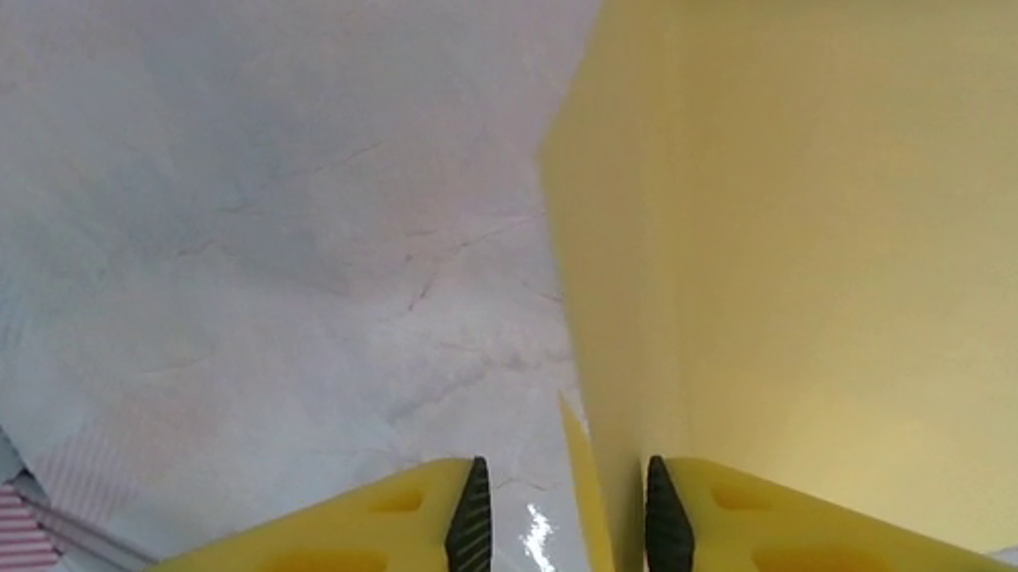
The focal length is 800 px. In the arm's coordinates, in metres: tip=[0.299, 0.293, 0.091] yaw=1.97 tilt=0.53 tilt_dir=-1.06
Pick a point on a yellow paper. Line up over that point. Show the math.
Yellow paper: pixel (878, 157)
Where the gripper would land: (775, 196)
Error right in the image ≈ 0.017 m
Error up in the image ≈ 0.012 m
Image right, in the arm's axes = (cos(yaw), sin(yaw)) = (cos(1.97), sin(1.97)) = (-0.389, 0.921)
Image up, in the arm's axes = (-sin(yaw), cos(yaw)) = (-0.921, -0.389)
Move = error right × image right + error up × image up = 0.017 × (-0.389, 0.921) + 0.012 × (-0.921, -0.389) = (-0.018, 0.011) m
New position = tip + move = (0.299, 0.293) + (-0.018, 0.011) = (0.281, 0.304) m
Length of the move = √((-0.018)² + 0.011²) = 0.021 m
Lined up before the move (within 0.02 m)? 0.021 ≥ 0.02, so no
